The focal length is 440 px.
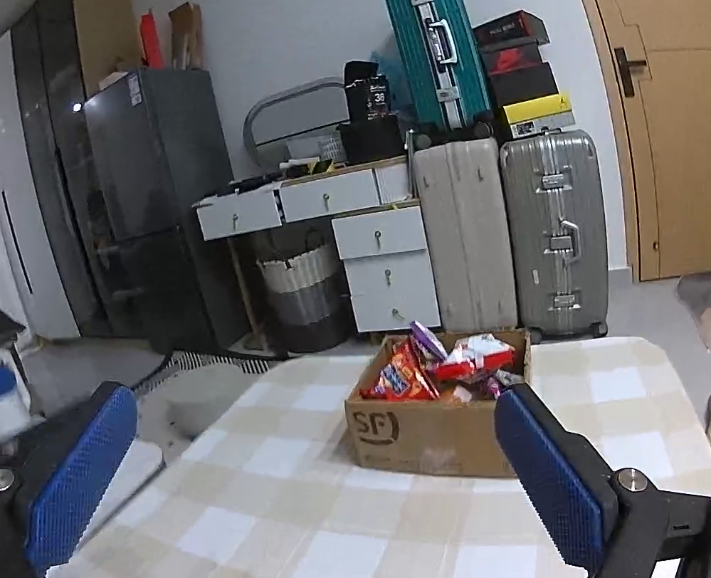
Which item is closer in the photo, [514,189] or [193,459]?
[193,459]

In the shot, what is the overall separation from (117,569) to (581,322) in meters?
1.824

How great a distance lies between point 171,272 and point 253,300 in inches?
20.50

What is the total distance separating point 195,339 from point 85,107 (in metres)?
1.657

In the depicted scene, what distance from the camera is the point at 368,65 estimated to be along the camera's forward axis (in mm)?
1809

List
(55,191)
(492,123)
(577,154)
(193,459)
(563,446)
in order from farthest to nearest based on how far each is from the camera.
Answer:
(55,191) → (492,123) → (577,154) → (193,459) → (563,446)

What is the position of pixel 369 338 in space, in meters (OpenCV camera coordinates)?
(0.076, 0.259, 2.287)

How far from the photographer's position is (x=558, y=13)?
70.31 inches

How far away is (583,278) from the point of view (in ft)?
5.392

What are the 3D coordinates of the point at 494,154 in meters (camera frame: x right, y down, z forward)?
(0.568, -0.532, 1.649)

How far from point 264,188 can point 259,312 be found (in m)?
0.770

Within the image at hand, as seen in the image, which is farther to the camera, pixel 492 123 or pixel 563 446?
pixel 492 123

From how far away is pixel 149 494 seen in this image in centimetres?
53.7

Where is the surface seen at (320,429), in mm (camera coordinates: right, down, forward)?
(-51, 219, 655)

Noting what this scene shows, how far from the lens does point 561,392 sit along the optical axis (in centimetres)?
58.3

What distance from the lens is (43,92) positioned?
2.351 m

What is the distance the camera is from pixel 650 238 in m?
2.011

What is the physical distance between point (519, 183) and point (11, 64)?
3770mm

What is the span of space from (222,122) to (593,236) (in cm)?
226.6

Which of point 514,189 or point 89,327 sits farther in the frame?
point 89,327

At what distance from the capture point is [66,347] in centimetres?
303.9

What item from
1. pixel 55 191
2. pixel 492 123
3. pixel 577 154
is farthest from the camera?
pixel 55 191

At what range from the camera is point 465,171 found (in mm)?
1707
